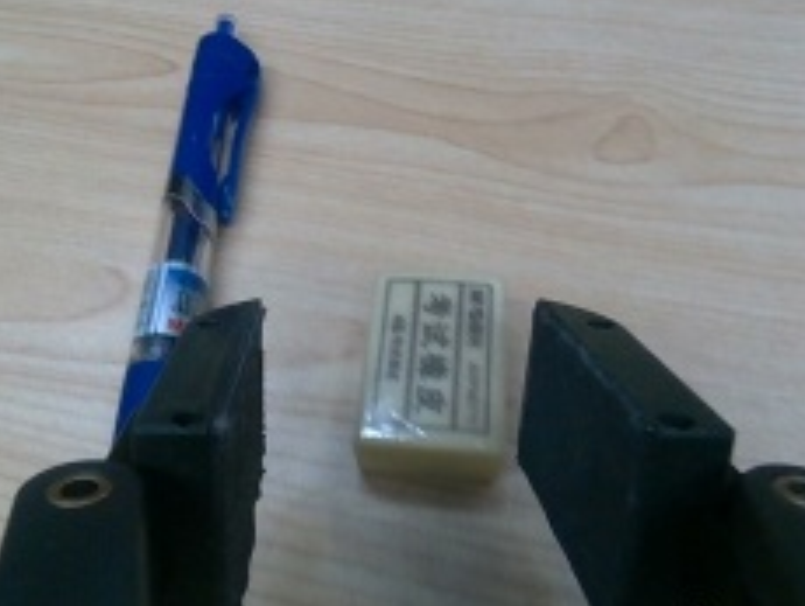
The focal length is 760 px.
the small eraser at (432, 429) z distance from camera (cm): 11.4
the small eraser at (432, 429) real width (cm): 2.2
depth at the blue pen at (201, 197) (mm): 148
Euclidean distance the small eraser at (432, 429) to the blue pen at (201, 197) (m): 0.066
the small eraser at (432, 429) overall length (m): 0.033
